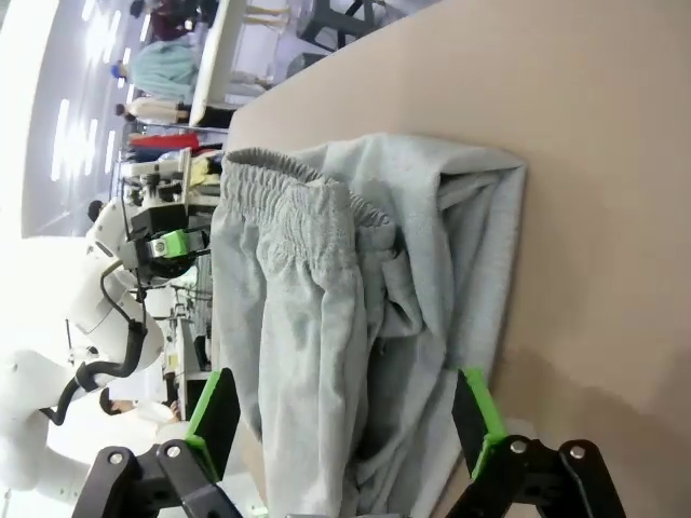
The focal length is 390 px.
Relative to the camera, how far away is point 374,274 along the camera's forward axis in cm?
17.8

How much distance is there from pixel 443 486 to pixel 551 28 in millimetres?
232

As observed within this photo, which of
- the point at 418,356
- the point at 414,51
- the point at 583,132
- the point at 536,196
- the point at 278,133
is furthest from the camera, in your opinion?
the point at 278,133

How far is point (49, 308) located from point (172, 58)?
263.4 cm

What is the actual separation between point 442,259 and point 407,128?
10.2cm

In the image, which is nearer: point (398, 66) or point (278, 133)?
point (398, 66)

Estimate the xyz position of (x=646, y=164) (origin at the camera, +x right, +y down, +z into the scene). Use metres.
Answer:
(0.102, -0.036, 0.101)

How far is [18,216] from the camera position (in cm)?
294.0

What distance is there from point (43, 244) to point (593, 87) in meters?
4.33

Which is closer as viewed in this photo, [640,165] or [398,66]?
[640,165]

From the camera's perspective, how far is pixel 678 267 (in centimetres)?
9.2

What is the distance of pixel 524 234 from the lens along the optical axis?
6.02 inches

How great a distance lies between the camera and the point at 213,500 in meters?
0.07

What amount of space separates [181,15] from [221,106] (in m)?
2.19

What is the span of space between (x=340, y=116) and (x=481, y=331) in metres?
0.21

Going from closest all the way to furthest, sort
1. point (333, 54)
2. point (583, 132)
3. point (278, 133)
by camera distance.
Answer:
point (583, 132) < point (333, 54) < point (278, 133)

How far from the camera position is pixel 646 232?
103 millimetres

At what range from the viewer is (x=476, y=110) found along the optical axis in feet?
0.57

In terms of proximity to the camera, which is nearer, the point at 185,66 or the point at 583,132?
the point at 583,132

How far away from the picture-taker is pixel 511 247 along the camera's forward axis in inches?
6.18

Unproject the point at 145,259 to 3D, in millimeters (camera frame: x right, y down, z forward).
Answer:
(-218, -11, 387)

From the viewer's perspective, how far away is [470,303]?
0.585ft

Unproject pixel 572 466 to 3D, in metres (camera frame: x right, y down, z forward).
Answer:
(0.055, 0.048, 0.075)
